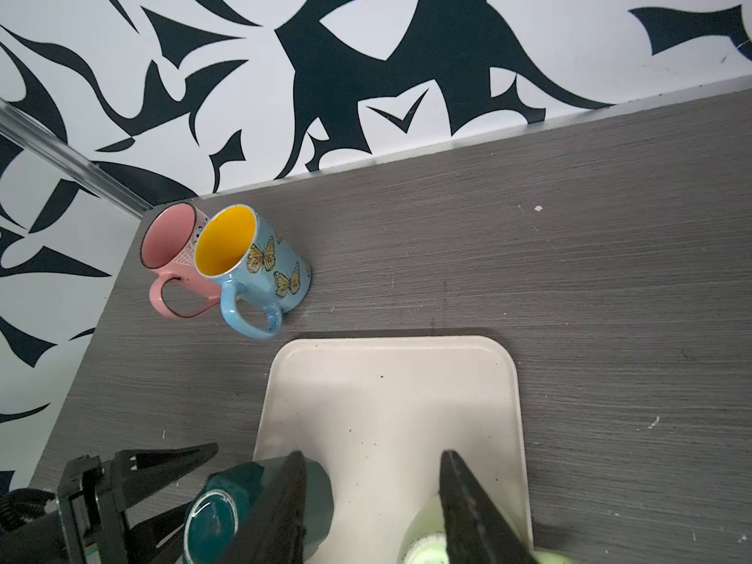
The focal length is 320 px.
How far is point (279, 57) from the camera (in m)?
0.395
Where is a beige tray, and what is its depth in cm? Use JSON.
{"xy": [366, 402], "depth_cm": 33.3}
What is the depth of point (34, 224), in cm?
54.2
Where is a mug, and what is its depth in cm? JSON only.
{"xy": [257, 269], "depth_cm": 33.6}
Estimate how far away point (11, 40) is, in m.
0.408
